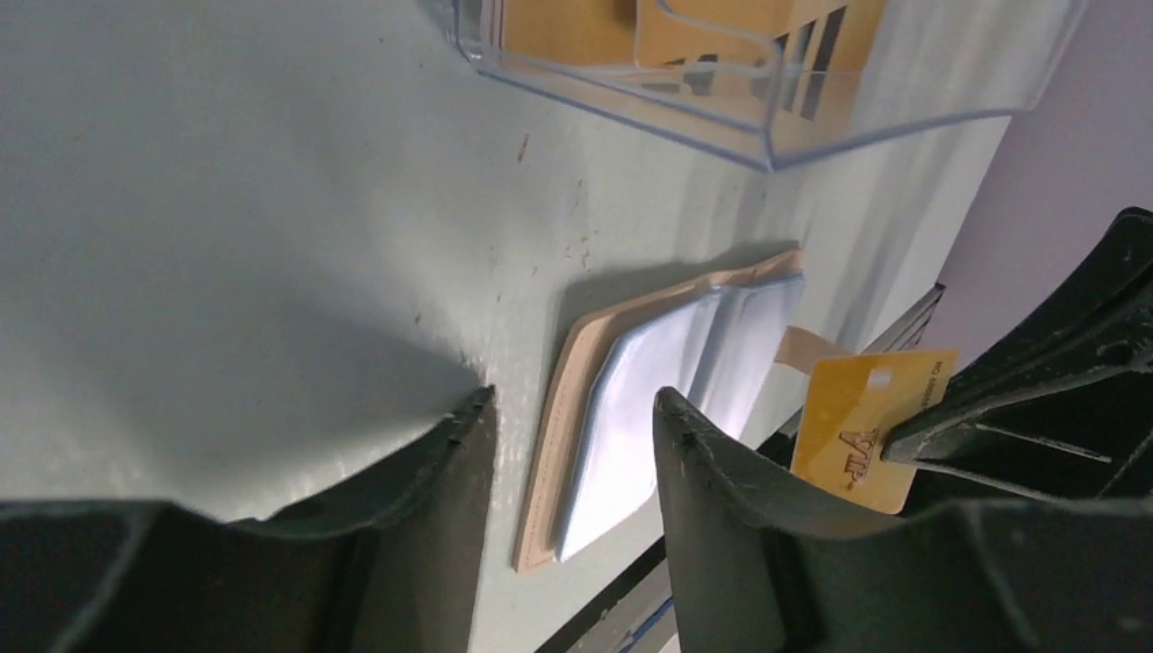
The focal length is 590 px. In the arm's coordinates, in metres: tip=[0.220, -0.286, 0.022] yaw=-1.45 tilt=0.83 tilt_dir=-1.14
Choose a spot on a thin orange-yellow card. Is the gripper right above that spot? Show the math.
Thin orange-yellow card: pixel (874, 388)
Going straight down, the gripper lands at: (527, 370)
Offset right in the picture ≈ 0.112 m
Offset up in the picture ≈ -0.042 m
Picture right, in the arm's axes = (cos(yaw), sin(yaw)) = (cos(-1.45), sin(-1.45)) = (0.121, -0.993)
Picture up, in the arm's axes = (-sin(yaw), cos(yaw)) = (0.993, 0.121)
Move = offset right × picture right + offset up × picture up = 0.112 × (0.121, -0.993) + (-0.042) × (0.993, 0.121) = (-0.028, -0.116) m
New position = tip + move = (0.220, -0.286) + (-0.028, -0.116) = (0.192, -0.402) m
Distance to move = √((-0.028)² + (-0.116)²) = 0.119 m
Lined up (within 0.02 m)? 0.119 ≥ 0.02, so no
